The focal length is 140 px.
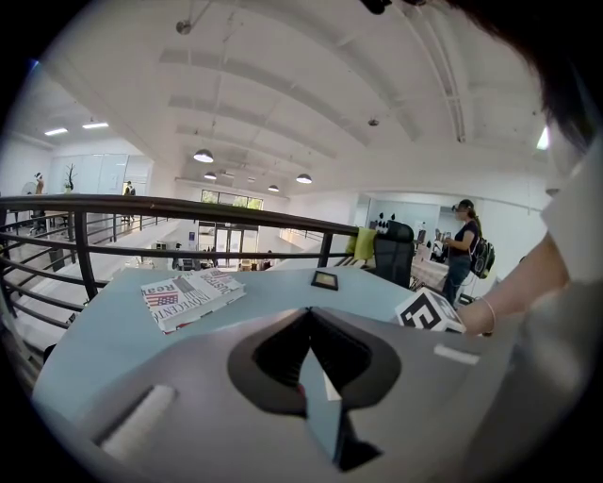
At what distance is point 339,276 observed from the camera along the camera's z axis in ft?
2.26

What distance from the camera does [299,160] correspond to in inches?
193.26

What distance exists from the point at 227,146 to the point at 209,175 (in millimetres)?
1328

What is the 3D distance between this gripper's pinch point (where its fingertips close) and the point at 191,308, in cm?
29.6

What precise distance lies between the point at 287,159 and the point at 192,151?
3607 mm

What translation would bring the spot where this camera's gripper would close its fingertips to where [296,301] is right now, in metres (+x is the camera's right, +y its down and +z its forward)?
(-0.031, 0.140, 0.309)

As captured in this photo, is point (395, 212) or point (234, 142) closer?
point (234, 142)

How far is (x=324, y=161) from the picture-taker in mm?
4783

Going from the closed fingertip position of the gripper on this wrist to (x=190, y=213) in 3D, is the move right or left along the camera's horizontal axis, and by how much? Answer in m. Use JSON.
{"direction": "left", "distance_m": 0.465}

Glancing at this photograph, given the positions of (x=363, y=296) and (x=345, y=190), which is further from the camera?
(x=345, y=190)

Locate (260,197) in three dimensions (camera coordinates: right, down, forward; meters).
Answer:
(-1.903, -1.849, 5.949)

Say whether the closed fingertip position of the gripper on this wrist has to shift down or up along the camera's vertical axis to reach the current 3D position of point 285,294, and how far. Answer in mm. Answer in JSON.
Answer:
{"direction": "down", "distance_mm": 129}

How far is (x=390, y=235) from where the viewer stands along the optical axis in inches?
45.43

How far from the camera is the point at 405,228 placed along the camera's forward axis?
1.11 metres

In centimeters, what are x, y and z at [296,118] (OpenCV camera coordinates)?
(-18.8, -307.7, 293.9)

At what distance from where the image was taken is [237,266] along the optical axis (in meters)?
4.95

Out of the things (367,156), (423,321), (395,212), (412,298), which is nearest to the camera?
(423,321)

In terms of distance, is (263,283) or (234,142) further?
(234,142)

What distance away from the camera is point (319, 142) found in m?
3.90

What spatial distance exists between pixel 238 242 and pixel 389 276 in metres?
6.46

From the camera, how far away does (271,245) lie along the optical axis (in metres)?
6.23

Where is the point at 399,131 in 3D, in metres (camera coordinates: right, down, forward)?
(2.273, -2.579, 2.497)

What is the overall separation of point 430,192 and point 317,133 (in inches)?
129.68

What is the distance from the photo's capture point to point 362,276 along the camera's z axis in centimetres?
73.7

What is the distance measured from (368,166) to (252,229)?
5.54 meters

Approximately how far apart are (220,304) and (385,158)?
14.856 feet

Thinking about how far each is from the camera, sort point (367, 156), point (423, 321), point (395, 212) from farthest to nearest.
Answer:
1. point (395, 212)
2. point (367, 156)
3. point (423, 321)
